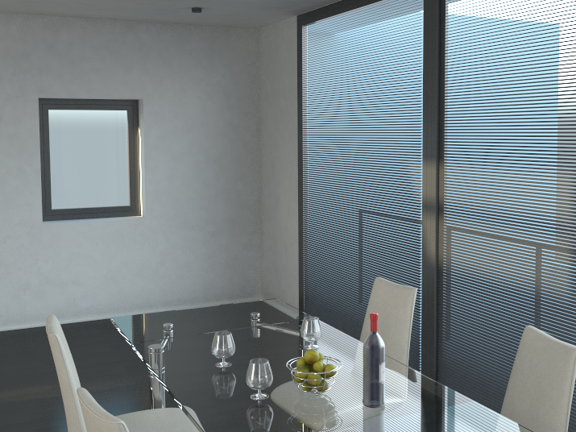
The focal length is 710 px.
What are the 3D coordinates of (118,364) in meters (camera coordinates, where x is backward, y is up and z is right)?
(-5.33, -1.08, -1.24)

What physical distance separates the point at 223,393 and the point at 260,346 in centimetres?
59

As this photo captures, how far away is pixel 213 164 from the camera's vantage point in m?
6.92

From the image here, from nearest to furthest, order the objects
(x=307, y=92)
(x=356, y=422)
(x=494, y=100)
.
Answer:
(x=356, y=422), (x=494, y=100), (x=307, y=92)

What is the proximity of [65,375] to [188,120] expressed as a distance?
14.3 ft

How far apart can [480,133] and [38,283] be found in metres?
4.18

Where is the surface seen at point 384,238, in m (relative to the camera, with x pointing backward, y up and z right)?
(-5.07, -0.16, 0.69)

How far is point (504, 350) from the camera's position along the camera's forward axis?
3.95 m

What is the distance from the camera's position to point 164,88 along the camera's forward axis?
6.65 metres

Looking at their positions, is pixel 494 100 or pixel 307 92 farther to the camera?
pixel 307 92

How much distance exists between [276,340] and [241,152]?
391cm

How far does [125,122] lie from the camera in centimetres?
675

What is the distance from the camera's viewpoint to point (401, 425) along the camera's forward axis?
235 cm

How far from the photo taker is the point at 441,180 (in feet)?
14.4

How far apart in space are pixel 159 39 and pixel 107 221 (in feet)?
5.68

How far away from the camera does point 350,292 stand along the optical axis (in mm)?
5545

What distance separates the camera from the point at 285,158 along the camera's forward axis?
6.53m

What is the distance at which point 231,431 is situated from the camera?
2.33m

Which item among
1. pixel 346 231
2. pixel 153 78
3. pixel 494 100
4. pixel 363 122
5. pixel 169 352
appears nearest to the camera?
pixel 169 352

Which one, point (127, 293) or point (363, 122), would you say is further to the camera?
point (127, 293)

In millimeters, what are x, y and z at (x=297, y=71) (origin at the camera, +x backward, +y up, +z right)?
(-6192, 1263, 85)

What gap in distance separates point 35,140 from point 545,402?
5.04 m

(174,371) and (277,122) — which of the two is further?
(277,122)
